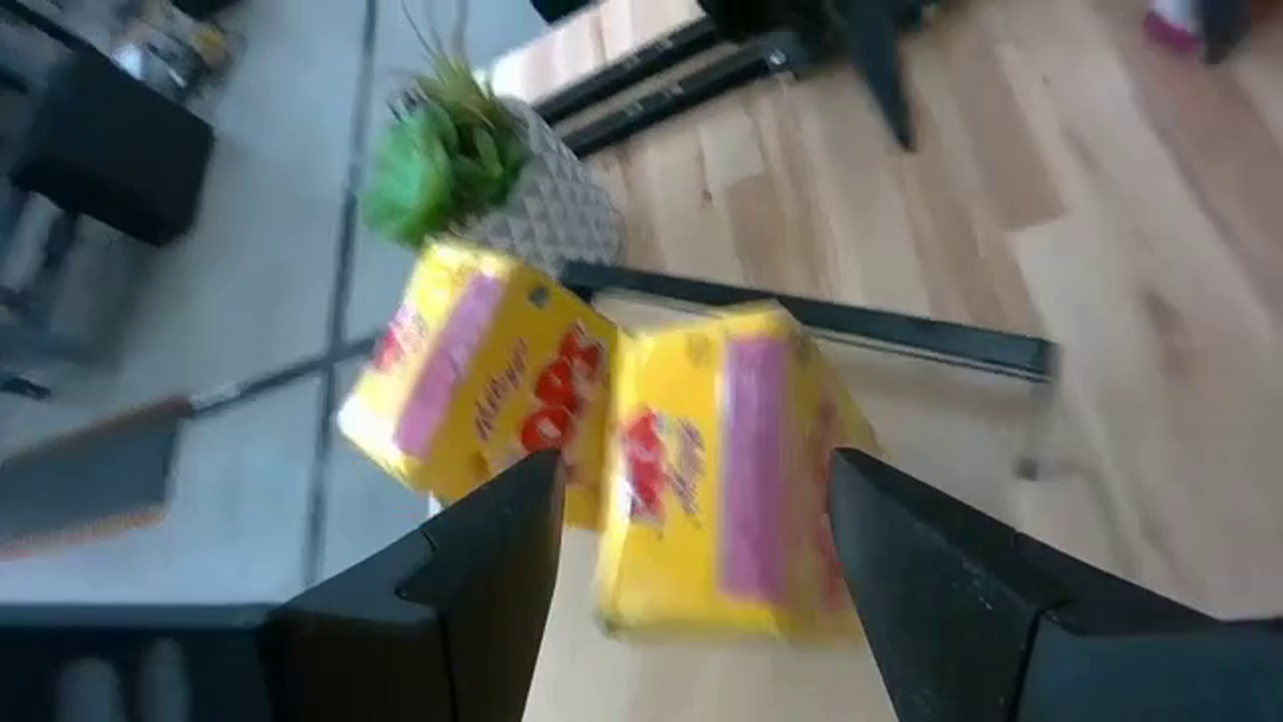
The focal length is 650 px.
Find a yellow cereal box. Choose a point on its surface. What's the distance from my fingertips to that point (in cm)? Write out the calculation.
Where the fingertips would meet: at (705, 479), depth ≈ 11.0 cm
Yellow cereal box: at (732, 414), depth ≈ 13.3 cm
Ahead = object depth − fingertip depth = 13.3 − 11.0 = 2.3 cm
Right of the fingertips ≈ 0.8 cm
Down from the fingertips ≈ -0.9 cm
Distance = √(ahead² + right² + down²) = √(2.3² + 0.8² + (-0.9)²) = 2.6 cm
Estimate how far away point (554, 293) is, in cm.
20.0
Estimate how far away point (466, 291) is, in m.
0.187
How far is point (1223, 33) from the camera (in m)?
0.351
